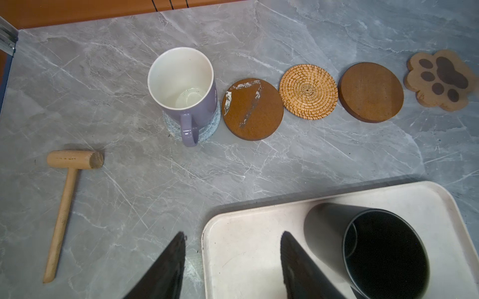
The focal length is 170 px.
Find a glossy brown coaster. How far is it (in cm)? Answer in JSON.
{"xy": [253, 110], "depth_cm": 29.4}
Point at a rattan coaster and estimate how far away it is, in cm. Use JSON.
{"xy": [308, 92], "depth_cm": 30.8}
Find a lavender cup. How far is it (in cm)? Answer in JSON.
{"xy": [181, 85], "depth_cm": 28.6}
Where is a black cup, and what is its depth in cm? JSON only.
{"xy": [384, 254], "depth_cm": 20.4}
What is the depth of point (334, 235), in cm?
18.2
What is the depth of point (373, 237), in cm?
22.1
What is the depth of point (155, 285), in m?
0.06
